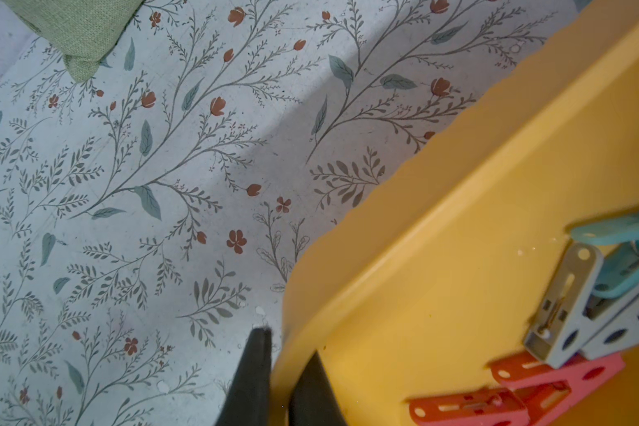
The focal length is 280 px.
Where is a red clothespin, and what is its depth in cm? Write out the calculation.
Position in the image: (490, 411)
Edge pixels: (409, 411), (526, 411)
Span in pixels = 526 − 409 = 117 px
Physical span ≈ 5.1 cm
Depth = focal length × physical span / span in pixels = 280 × 5.1 / 117 = 12.2 cm
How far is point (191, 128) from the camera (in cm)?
23.9
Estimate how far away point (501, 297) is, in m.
0.124
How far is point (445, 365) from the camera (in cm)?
13.0
